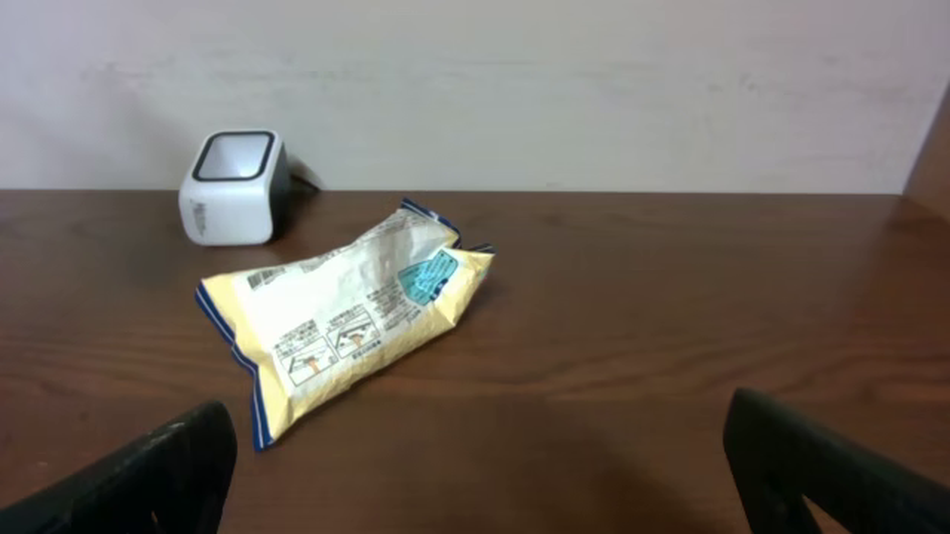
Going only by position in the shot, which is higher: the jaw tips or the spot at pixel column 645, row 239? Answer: The spot at pixel column 645, row 239.
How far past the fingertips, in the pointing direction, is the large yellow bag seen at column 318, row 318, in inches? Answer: Approximately 7.9 inches.
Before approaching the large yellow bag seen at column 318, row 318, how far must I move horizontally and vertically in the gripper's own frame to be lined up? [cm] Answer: Left: 10.2 centimetres and down: 9.2 centimetres.
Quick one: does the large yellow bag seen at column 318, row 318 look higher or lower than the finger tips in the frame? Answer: Higher.
